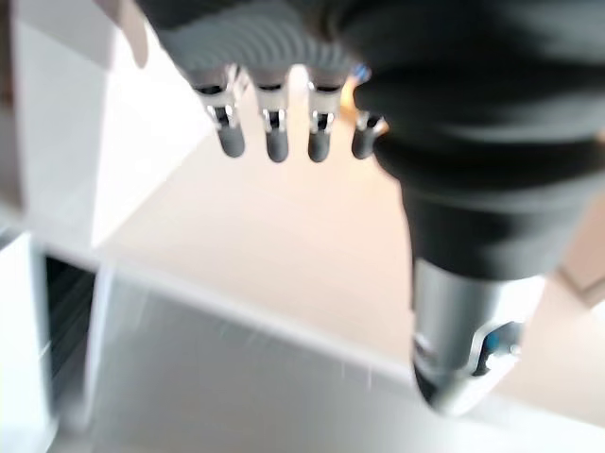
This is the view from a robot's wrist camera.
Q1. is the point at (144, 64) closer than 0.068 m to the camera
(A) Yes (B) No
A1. B

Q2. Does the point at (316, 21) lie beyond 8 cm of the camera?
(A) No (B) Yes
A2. A

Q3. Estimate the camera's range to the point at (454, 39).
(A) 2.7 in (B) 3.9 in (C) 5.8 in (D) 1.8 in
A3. D

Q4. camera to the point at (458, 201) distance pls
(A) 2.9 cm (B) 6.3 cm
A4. B

